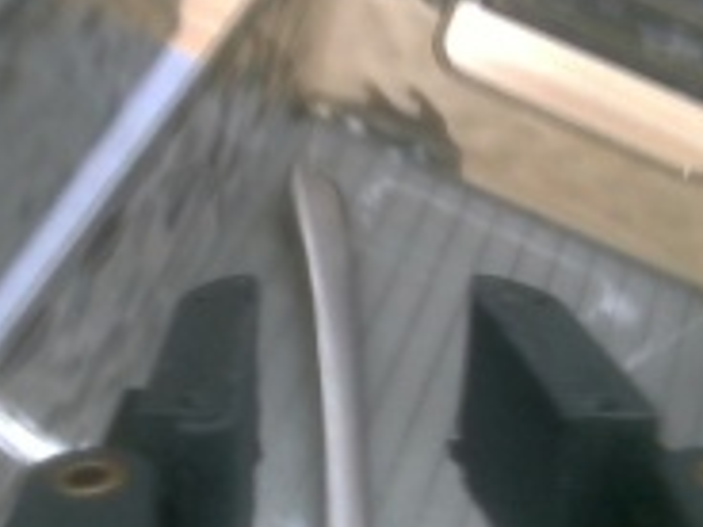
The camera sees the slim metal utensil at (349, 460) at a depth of 205 mm.
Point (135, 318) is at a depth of 186 mm.
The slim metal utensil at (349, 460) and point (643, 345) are 97 mm apart.
